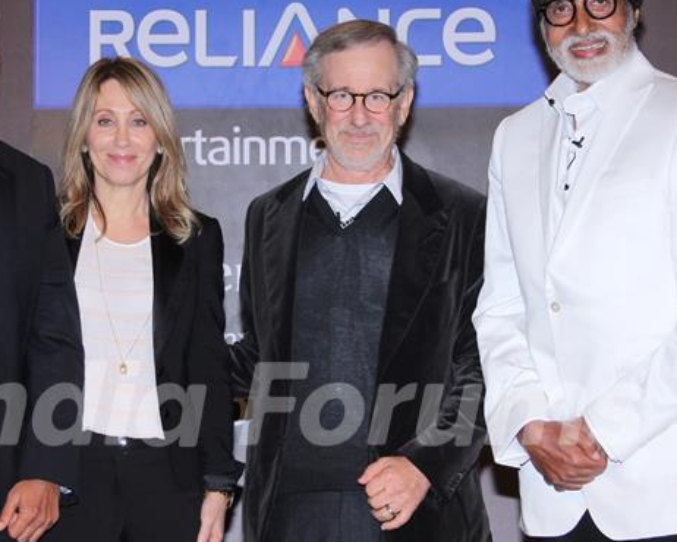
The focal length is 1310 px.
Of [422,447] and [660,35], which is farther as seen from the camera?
[660,35]

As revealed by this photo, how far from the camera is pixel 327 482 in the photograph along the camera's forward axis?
3050 millimetres

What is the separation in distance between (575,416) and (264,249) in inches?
36.2

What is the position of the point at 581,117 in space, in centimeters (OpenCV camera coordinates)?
(53, -34, 292)

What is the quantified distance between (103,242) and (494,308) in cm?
99

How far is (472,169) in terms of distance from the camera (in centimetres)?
479

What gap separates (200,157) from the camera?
4.79 m

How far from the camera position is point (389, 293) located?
3.09 meters

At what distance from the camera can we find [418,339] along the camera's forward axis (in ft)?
10.1

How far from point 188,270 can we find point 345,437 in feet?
1.97

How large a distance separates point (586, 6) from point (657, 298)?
660 mm

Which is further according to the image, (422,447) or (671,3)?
(671,3)

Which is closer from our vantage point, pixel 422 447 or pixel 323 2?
pixel 422 447

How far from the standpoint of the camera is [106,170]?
3.27 m

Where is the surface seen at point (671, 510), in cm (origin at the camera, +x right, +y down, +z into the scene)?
(66, 47, 261)

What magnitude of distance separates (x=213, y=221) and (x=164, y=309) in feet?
1.08

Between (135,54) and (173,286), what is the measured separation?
180 cm

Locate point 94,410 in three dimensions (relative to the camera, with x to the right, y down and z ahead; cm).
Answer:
(-58, 33, 310)

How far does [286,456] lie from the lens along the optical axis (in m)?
3.09

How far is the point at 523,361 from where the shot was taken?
2900 mm

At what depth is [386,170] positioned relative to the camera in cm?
327
